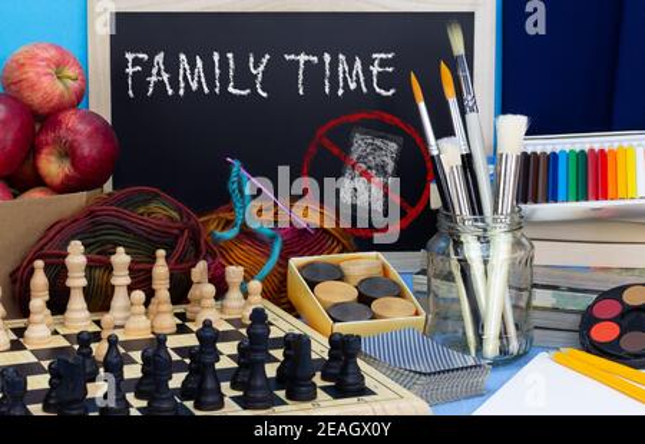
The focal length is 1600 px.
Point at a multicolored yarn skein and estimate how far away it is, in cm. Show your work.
Pixel: (112, 231)
Edges: (12, 274), (199, 225)
Apparent size = sqrt((199 - 12)^2 + (274 - 225)^2) = 193 px
Actual size: about 14.5 cm
Depth = focal length * actual size / apparent size = 1600 * 14.5 / 193 = 120.2 cm
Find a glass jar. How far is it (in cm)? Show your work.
Pixel: (480, 285)
Edges: (473, 216), (489, 361)
Apparent size = sqrt((489 - 473)^2 + (361 - 216)^2) = 146 px
Actual size: about 10.4 cm
Depth = focal length * actual size / apparent size = 1600 * 10.4 / 146 = 114.0 cm
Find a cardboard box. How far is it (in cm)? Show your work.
Pixel: (321, 314)
Edges: (287, 287), (424, 317)
Apparent size = sqrt((424 - 287)^2 + (317 - 287)^2) = 140 px
Actual size: about 10.4 cm
Depth = focal length * actual size / apparent size = 1600 * 10.4 / 140 = 118.9 cm
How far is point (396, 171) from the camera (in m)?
1.37
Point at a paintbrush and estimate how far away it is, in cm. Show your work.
Pixel: (503, 238)
Edges: (495, 355), (512, 115)
Apparent size = sqrt((512 - 495)^2 + (355 - 115)^2) = 241 px
Actual size: about 17.2 cm
Depth = focal length * actual size / apparent size = 1600 * 17.2 / 241 = 114.2 cm
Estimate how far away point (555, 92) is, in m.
1.37
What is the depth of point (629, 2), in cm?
131.1
